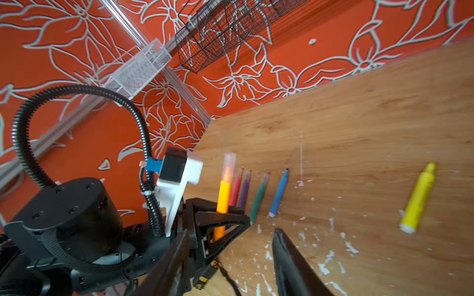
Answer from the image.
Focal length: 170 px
**Exercise: find the lateral displacement from the fingertips to the pink pen located at (239,174). [mm] A rough figure will do.**
Roughly 30 millimetres right.

**Is the separation between the teal pen located at (260,191) and the tool tip below 200 millimetres? Write 1 for yes and 0 for no.**
0

**Is the yellow pen located at (415,207) left or right of the gripper, and by how much, in mm? A rough figure will do.**
278 millimetres right, approximately.

**Ignoring left-right and up-down, how far ahead of the fingers along the gripper's axis is the pink pen located at (239,174), in mm? A rough figure will do.**
About 369 millimetres, forward only.

**is the gripper right of the blue pen located at (284,181)
Write 1 for yes and 0 for no.**
0

**Along the direction of approach, how far does the yellow pen located at (415,207) lie ahead of the tips, in mm? A rough figure will do.**
Looks like 117 millimetres.

